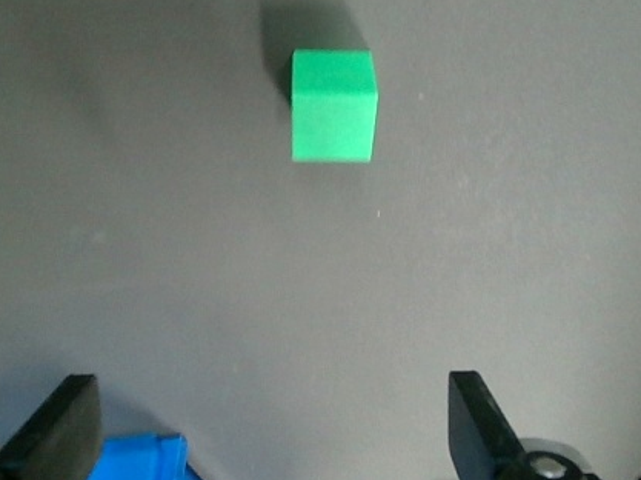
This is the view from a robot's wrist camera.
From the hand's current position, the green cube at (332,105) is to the right.
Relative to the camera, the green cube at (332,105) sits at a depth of 9.5 in.
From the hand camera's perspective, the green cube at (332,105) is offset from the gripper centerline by 3.5 in up.
